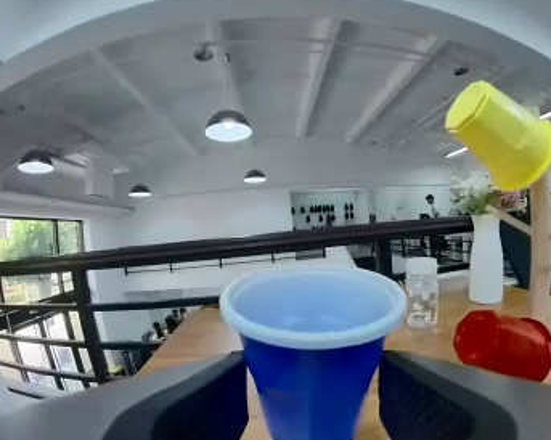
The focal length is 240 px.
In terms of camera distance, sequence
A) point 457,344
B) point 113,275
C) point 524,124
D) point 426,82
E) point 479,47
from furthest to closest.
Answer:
point 113,275 → point 426,82 → point 479,47 → point 457,344 → point 524,124

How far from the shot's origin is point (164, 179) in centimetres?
636.1

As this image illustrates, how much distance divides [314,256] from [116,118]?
221.36 inches

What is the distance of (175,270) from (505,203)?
7.10 m

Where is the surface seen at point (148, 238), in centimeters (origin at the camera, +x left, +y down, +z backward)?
(352.9, 47.4, -642.9)

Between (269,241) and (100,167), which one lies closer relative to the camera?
(269,241)

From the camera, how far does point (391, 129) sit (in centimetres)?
565.4

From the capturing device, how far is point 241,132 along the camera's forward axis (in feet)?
8.71

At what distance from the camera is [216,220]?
6.65 m

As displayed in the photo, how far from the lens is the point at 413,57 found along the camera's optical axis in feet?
9.79

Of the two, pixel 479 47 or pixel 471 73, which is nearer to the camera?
pixel 479 47

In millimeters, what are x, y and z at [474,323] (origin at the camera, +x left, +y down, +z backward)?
(-156, 82, -141)

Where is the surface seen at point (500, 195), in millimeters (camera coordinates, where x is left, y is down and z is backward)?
(-526, -69, -424)

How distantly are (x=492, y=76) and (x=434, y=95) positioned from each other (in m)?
1.26

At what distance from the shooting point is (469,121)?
0.442ft

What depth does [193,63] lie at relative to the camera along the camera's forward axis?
3107 mm

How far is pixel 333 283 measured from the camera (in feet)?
0.33

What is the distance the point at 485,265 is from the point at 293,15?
144.3 centimetres

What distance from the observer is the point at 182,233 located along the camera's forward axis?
257.87 inches

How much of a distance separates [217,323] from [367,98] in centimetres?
532.8

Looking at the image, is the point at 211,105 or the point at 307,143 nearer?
the point at 211,105

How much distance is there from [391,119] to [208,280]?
6.22 metres

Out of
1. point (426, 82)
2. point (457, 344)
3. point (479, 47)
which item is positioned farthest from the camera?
point (426, 82)
